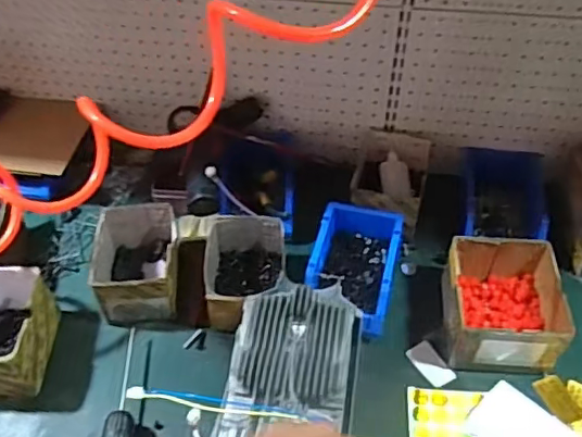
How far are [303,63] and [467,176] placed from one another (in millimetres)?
301

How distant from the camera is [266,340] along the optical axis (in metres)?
0.658

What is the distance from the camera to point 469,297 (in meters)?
0.883

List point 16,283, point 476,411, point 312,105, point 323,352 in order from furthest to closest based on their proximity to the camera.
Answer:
point 312,105 > point 16,283 > point 476,411 > point 323,352

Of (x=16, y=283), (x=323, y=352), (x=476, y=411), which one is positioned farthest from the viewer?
(x=16, y=283)

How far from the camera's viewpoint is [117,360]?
84.9cm

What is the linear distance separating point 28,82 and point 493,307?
0.861m

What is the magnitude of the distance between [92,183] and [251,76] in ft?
1.226

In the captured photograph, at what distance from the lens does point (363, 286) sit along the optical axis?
2.945ft

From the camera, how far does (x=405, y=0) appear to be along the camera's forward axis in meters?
0.841

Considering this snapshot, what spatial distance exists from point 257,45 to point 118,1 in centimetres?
21.9

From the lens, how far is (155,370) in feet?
2.734

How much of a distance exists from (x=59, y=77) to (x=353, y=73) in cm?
51.8

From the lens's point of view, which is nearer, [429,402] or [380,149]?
[429,402]

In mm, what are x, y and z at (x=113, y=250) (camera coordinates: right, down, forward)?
(-276, 50, 947)

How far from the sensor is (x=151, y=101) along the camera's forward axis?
1065mm

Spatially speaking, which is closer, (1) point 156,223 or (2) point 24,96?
(1) point 156,223

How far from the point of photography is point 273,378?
2.066 feet

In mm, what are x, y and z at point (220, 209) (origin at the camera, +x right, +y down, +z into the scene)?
(-107, -14, 937)

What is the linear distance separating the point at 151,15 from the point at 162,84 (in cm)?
13.1

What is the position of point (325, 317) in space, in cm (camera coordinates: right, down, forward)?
(3.7, 10.8, 67.4)

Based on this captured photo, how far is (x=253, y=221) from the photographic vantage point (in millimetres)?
908
